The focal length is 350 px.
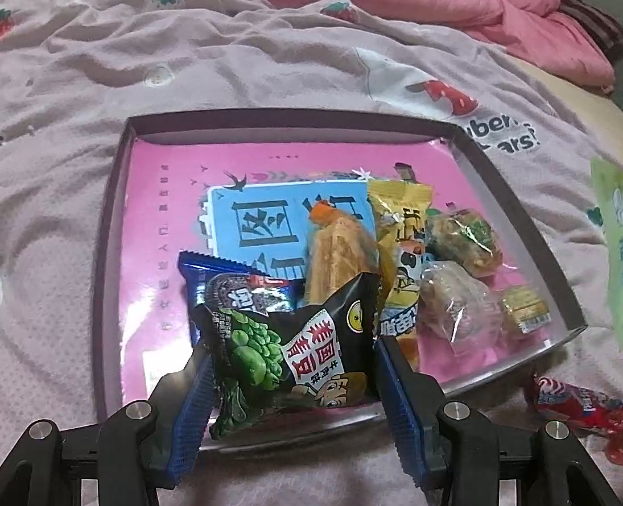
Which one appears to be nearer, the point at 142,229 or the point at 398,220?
the point at 398,220

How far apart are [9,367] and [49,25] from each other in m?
0.455

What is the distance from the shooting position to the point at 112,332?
6.11 inches

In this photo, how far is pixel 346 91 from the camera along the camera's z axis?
0.356 metres

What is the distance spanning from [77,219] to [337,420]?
19.8cm

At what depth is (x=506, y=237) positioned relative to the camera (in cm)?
26.7

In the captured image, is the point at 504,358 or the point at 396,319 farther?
the point at 504,358

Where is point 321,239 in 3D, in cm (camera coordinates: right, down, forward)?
(0.5, -0.7, 19.2)

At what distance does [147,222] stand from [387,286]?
0.151 metres

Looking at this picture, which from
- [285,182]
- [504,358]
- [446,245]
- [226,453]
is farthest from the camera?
[285,182]

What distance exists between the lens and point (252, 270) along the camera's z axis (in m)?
0.183

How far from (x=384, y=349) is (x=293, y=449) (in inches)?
3.17

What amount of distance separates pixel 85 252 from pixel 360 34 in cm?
43.0

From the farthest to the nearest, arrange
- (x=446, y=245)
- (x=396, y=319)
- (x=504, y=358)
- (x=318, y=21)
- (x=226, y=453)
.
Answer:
(x=318, y=21)
(x=446, y=245)
(x=504, y=358)
(x=396, y=319)
(x=226, y=453)

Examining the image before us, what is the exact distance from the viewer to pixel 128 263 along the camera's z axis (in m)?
0.186

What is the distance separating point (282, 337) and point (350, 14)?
1.672 ft

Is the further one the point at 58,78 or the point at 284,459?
the point at 58,78

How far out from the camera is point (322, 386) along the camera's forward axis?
0.355ft

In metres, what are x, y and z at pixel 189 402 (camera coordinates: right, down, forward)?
(-0.031, 0.039, 0.082)

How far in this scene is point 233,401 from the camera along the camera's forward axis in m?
0.104

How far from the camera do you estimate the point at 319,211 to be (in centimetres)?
20.5

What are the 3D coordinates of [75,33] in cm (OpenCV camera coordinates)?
(-30.1, -28.2, 30.8)

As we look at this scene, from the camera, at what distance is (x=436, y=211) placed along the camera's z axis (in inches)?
10.59
